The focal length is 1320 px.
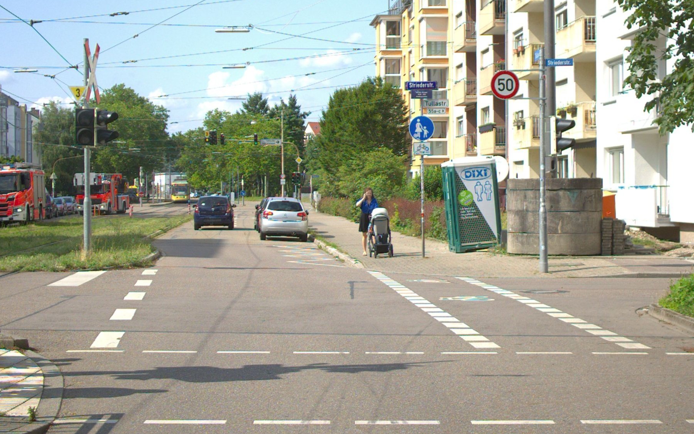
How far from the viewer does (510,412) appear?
901 cm

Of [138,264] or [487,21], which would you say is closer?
[138,264]

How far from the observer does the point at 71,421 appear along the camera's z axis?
8.64m

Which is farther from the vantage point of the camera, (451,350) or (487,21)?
(487,21)

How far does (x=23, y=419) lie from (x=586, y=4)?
40316 millimetres

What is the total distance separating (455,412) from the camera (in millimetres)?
9034

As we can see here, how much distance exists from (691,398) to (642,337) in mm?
4509

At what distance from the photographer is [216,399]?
9.55 m

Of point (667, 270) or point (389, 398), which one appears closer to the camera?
point (389, 398)

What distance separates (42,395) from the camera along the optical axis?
9774 millimetres

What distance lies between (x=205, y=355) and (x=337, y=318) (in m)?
4.02

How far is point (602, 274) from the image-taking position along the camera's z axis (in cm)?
2628

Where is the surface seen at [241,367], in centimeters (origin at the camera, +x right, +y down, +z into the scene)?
(-90, 129, 1139)

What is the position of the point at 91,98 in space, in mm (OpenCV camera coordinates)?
(-5179, -2397, 26847)

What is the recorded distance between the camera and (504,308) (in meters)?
17.7

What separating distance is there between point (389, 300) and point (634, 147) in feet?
76.7

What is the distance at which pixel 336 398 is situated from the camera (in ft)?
31.7

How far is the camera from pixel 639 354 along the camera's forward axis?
489 inches

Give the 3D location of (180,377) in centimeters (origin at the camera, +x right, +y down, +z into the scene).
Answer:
(-136, 130, 1082)

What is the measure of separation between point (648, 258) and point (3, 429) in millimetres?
22895

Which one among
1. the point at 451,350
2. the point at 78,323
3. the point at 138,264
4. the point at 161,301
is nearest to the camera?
the point at 451,350

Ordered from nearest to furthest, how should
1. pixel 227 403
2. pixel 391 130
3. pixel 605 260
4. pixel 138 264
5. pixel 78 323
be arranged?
pixel 227 403 < pixel 78 323 < pixel 138 264 < pixel 605 260 < pixel 391 130

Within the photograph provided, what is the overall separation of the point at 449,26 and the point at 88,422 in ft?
223
